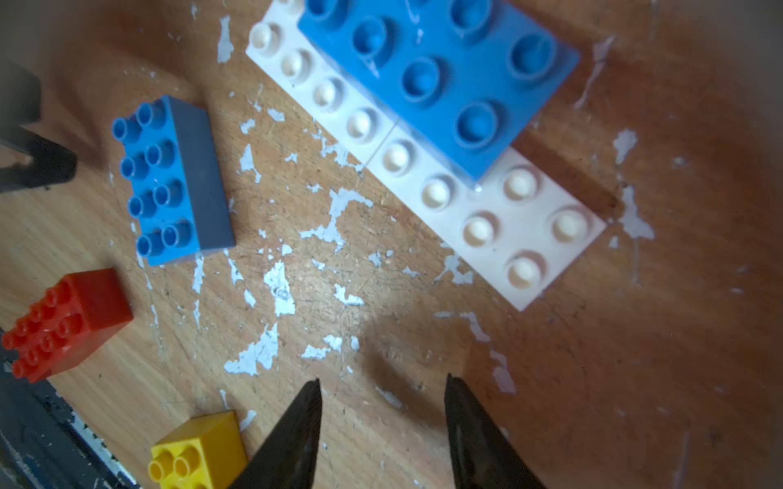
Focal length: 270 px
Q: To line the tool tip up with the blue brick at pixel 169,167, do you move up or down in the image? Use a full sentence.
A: For the fingers to point right at the blue brick at pixel 169,167, the wrist-cam view says move up.
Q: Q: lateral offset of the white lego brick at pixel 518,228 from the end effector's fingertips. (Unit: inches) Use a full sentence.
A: The sideways correction needed to align the end effector with the white lego brick at pixel 518,228 is 1.6 inches to the right.
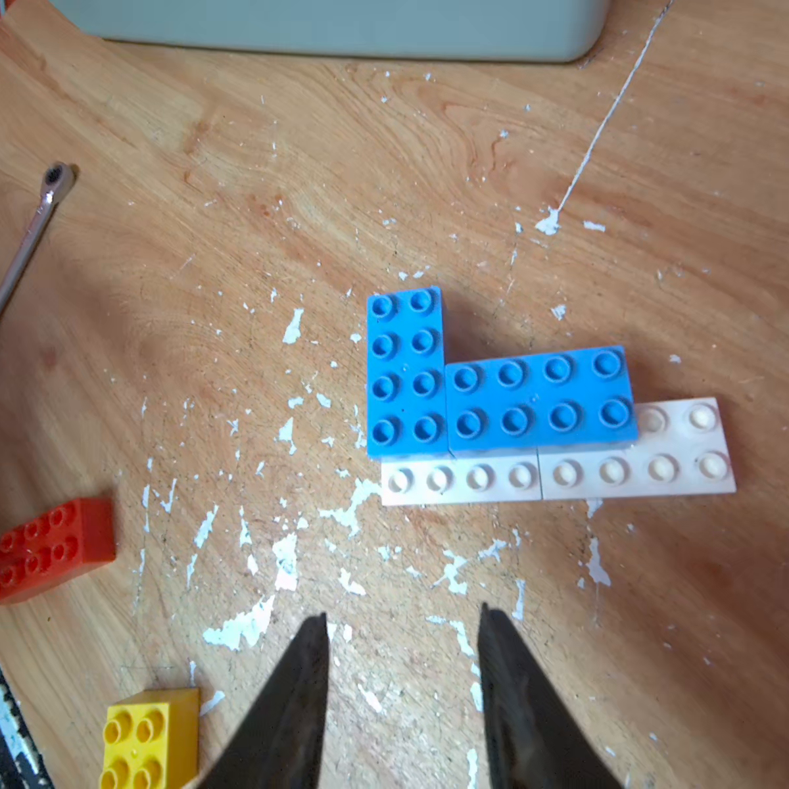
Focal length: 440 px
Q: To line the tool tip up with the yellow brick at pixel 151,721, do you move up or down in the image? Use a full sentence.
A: For the fingers to point right at the yellow brick at pixel 151,721, the wrist-cam view says move down.
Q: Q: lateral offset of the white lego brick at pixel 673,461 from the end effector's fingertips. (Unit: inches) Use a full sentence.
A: The sideways correction needed to align the end effector with the white lego brick at pixel 673,461 is 3.9 inches to the right.
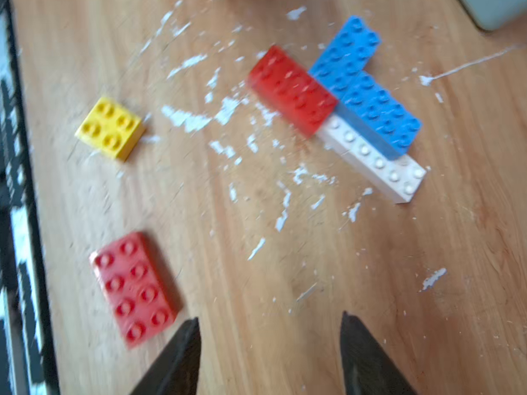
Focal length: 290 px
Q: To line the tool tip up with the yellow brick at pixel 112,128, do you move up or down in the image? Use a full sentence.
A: For the fingers to point right at the yellow brick at pixel 112,128, the wrist-cam view says move up.
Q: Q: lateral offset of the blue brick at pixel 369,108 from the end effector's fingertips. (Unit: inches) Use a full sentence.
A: The sideways correction needed to align the end effector with the blue brick at pixel 369,108 is 3.0 inches to the right.
